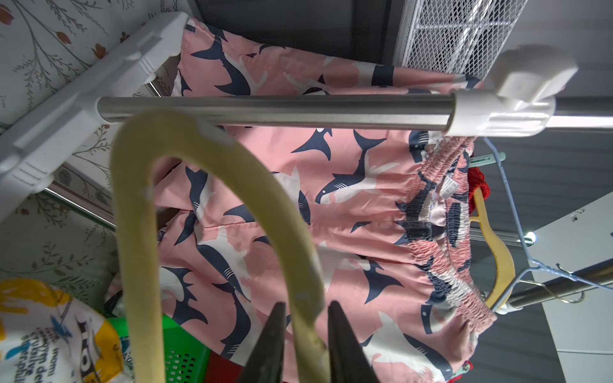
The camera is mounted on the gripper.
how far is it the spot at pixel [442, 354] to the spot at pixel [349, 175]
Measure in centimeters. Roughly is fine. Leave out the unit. 22
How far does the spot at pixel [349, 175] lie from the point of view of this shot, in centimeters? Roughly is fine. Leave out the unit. 28
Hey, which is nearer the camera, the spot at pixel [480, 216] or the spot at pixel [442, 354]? spot at pixel [442, 354]
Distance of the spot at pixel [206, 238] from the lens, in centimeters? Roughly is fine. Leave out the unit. 28
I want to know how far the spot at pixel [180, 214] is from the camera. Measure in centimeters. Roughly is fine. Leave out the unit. 31
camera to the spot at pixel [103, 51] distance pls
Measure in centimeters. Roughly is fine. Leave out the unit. 25
